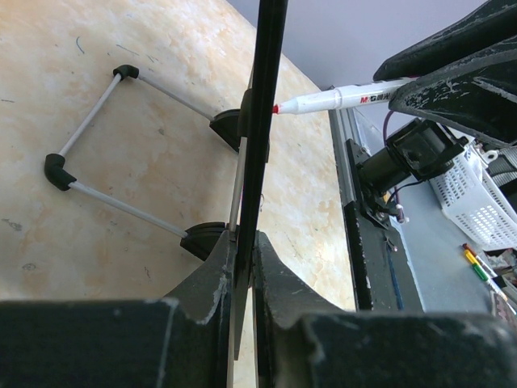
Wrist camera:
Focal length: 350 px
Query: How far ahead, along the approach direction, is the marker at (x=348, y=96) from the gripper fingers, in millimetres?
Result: 53 millimetres ahead.
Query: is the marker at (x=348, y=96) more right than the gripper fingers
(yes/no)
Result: yes
